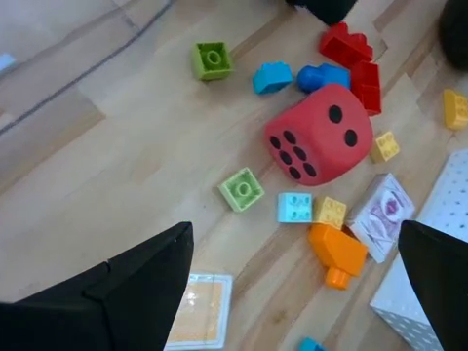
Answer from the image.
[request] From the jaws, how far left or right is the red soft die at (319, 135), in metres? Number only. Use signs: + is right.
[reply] 0.033
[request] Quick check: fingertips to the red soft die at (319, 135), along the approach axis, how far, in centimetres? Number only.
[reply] 18.9
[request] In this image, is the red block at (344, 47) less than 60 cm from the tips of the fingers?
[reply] Yep.
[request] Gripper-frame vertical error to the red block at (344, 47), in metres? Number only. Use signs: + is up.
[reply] 0.075
